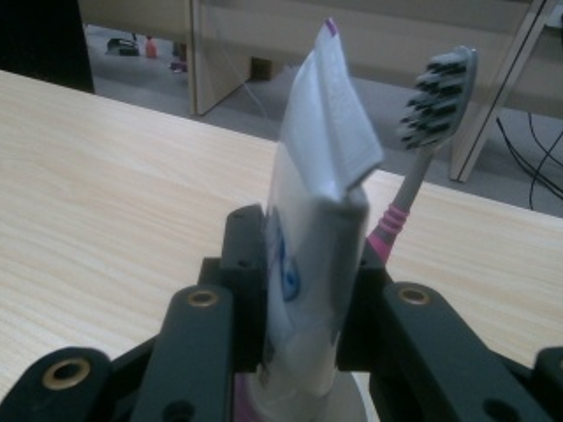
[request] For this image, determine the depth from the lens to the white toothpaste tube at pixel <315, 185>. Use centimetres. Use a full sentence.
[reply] Measured from the camera, the white toothpaste tube at pixel <315, 185> is 5.6 centimetres away.
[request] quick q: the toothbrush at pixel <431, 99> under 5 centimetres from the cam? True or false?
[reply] false
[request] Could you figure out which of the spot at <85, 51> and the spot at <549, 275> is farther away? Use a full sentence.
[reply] Of the spot at <85, 51> and the spot at <549, 275>, the one farther from the camera is the spot at <85, 51>.
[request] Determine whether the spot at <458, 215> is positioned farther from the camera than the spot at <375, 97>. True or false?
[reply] false
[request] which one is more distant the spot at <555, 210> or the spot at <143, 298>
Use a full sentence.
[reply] Between the spot at <555, 210> and the spot at <143, 298>, the more distant from the lens is the spot at <555, 210>.
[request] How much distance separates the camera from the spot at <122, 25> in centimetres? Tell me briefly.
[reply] The depth at the spot at <122, 25> is 169.2 centimetres.
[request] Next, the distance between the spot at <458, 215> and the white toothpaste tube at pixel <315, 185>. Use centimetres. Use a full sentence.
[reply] The actual distance between the spot at <458, 215> and the white toothpaste tube at pixel <315, 185> is close to 34.1 centimetres.
